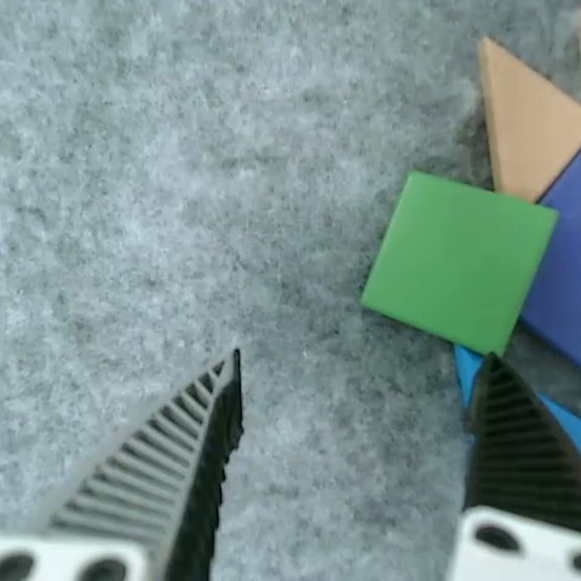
What gripper opening do I need for the green square at (461, 259)? Answer: 3.4 cm
Depth reading at the tan triangle at (529, 121)? Answer: 13.0 cm
